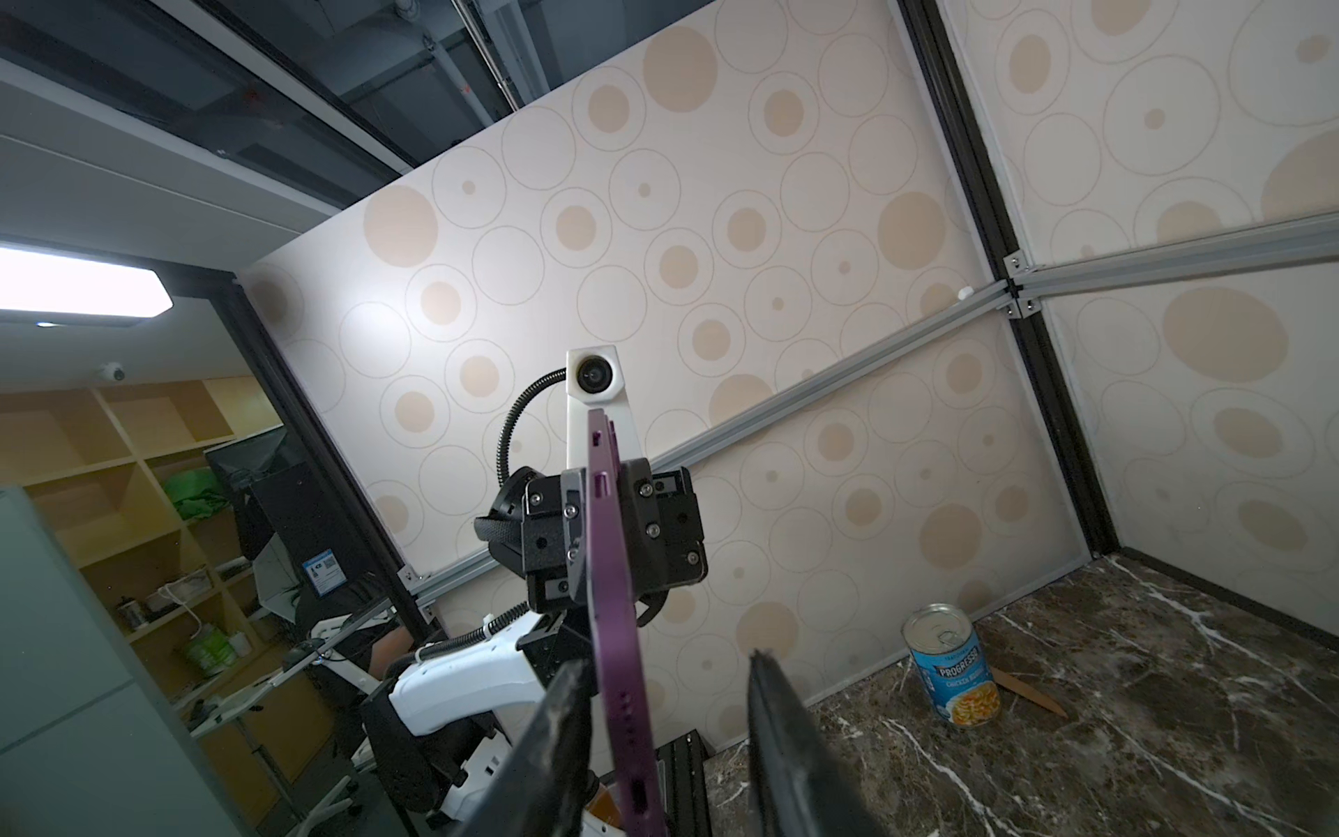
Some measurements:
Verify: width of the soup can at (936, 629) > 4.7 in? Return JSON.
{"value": false}
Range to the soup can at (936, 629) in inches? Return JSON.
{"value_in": 23.7}
